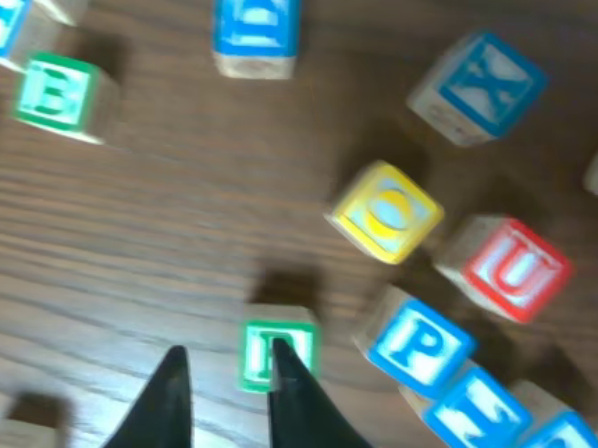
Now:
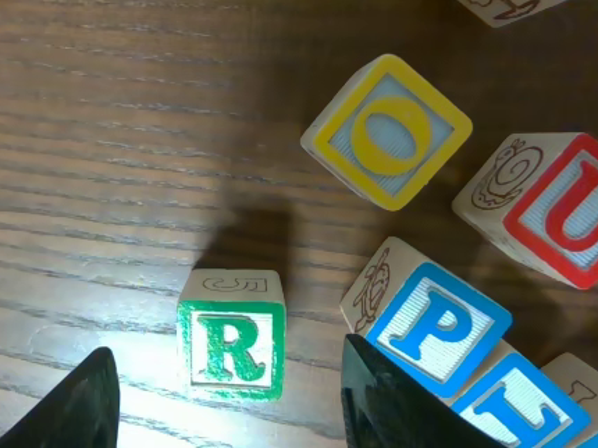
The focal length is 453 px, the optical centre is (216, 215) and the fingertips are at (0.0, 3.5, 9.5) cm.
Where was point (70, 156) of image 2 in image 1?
[164, 219]
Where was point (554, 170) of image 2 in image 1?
[493, 239]
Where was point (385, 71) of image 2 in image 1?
[380, 170]
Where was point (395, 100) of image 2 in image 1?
[389, 190]
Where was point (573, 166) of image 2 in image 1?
[507, 238]
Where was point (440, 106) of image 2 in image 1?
[418, 196]
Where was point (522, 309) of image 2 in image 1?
[489, 343]
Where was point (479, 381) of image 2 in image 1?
[452, 387]
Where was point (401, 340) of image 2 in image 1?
[397, 355]
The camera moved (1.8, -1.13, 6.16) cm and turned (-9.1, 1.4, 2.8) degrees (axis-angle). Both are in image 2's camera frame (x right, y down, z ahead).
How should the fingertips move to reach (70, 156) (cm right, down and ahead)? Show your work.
In image 1: (164, 219)
Lens distortion: small
Without the rotation = (164, 219) rotated by (9.1, -1.4, -2.8) degrees = (151, 149)
Parallax in x = 151 − 70 = 81 px
Pixels from centre = 151 − 216 = -65 px
Depth = (focal length × move right − pixels from centre × move ahead) ÷ parallax = (453 × 1.8 − (-65) × 6.16) ÷ 81 = (815.4 − (-400.4)) ÷ 81 = 1215.8 ÷ 81 = 15.0 cm
Right of the camera = (x − centre x) × depth ÷ focal length = (70 − 216) × 15.0 ÷ 453 = -4.8 cm
Down from the camera = (y − centre y) × depth ÷ focal length = (156 − 215) × 15.0 ÷ 453 = -2.0 cm
Offset = (right, down, depth) − fingertips = (-4.8, -2.0, 15.0) − (0.0, 3.5, 9.5) = (-4.8, -5.5, 5.5) cm
Between the fingers? no
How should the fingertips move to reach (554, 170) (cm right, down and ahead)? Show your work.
In image 1: (493, 239)
Lens distortion: small
Without the rotation = (493, 239) rotated by (9.1, -1.4, -2.8) degrees = (479, 154)
Parallax in x = 479 − 554 = -75 px
Pixels from centre = 479 − 216 = 263 px
Depth = (focal length × move right − pixels from centre × move ahead) ÷ parallax = (453 × 1.8 − 263 × 6.16) ÷ (-75) = (815.4 − 1620.08) ÷ (-75) = -804.68 ÷ (-75) = 10.7 cm
Right of the camera = (x − centre x) × depth ÷ focal length = (554 − 216) × 10.7 ÷ 453 = 8.0 cm
Down from the camera = (y − centre y) × depth ÷ focal length = (170 − 215) × 10.7 ÷ 453 = -1.1 cm
Offset = (right, down, depth) − fingertips = (8.0, -1.1, 10.7) − (0.0, 3.5, 9.5) = (8.0, -4.6, 1.2) cm
Between the fingers? no
